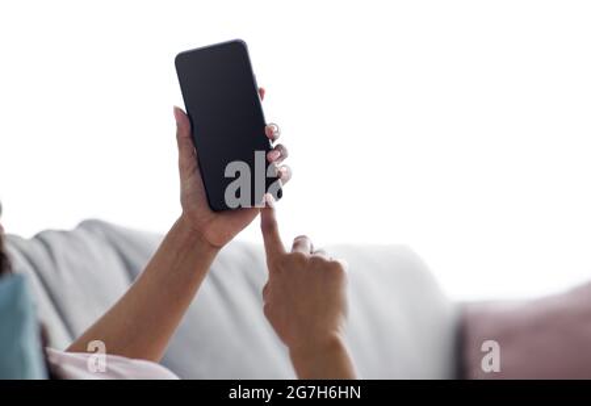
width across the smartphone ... 7 cm.
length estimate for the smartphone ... 16 cm.
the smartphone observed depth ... 125 cm.
